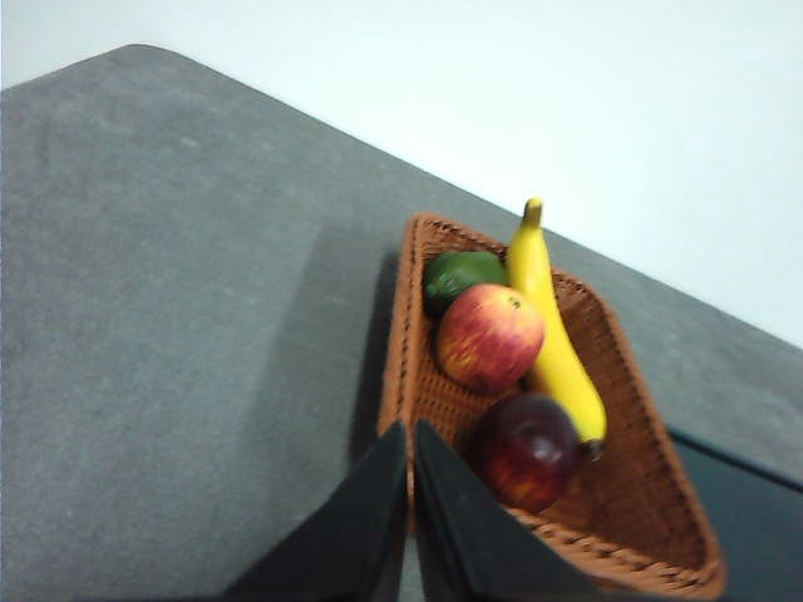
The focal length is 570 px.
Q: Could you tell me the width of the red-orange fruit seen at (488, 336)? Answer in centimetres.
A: It's about 6.7 centimetres across.
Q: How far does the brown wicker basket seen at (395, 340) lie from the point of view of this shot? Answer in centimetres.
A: The camera is 31.8 centimetres from the brown wicker basket seen at (395, 340).
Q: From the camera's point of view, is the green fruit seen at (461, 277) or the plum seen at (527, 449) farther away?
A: the green fruit
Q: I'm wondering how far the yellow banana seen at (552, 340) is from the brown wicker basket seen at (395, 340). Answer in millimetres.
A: Roughly 152 millimetres in a straight line.
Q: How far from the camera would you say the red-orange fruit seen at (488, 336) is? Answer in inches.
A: It's about 14.3 inches away.
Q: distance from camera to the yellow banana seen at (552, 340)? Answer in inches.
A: About 16.5 inches.
